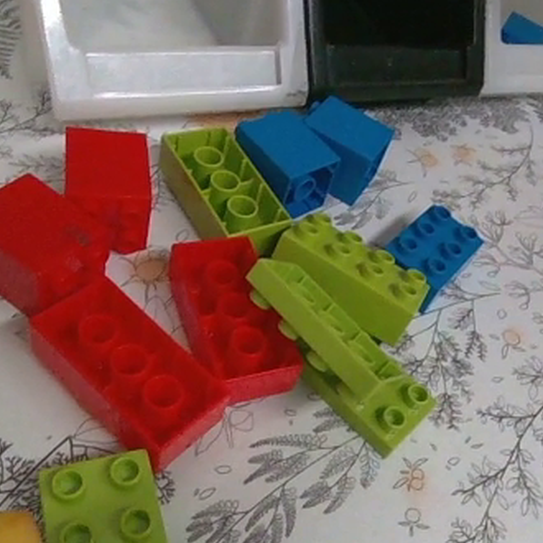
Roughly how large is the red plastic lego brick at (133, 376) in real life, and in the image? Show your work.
Real size ≈ 6.6 cm
Opposite edges: (55, 304), (197, 436)
Size in pixels = √((197 − 55)² + (436 − 304)²) = 194 px
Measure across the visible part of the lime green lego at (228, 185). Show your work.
Real size ≈ 3.7 cm
Opposite edges: (188, 215), (254, 168)
Size in pixels = √((254 − 188)² + (215 − 168)²) = 81 px
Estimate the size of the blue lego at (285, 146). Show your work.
Real size ≈ 4.9 cm
Opposite edges: (263, 116), (324, 199)
Size in pixels = √((324 − 263)² + (199 − 116)²) = 103 px
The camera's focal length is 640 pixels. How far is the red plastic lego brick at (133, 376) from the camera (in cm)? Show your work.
Depth = focal length × real size / size in pixels = 640 × 6.6 / 194 = 21.8 cm
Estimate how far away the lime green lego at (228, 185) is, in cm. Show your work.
Depth = focal length × real size / size in pixels = 640 × 3.7 / 81 = 29.2 cm
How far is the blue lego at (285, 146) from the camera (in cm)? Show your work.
Depth = focal length × real size / size in pixels = 640 × 4.9 / 103 = 30.4 cm
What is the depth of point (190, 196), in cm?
27.6
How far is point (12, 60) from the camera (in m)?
0.32
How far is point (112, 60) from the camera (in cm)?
27.4
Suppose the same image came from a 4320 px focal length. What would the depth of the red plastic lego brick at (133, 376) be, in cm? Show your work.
Depth = focal length × real size / size in pixels = 4320 × 6.6 / 194 = 147.0 cm
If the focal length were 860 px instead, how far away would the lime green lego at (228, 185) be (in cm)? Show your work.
Depth = focal length × real size / size in pixels = 860 × 3.7 / 81 = 39.3 cm
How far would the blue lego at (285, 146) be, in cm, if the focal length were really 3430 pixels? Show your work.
Depth = focal length × real size / size in pixels = 3430 × 4.9 / 103 = 163.2 cm
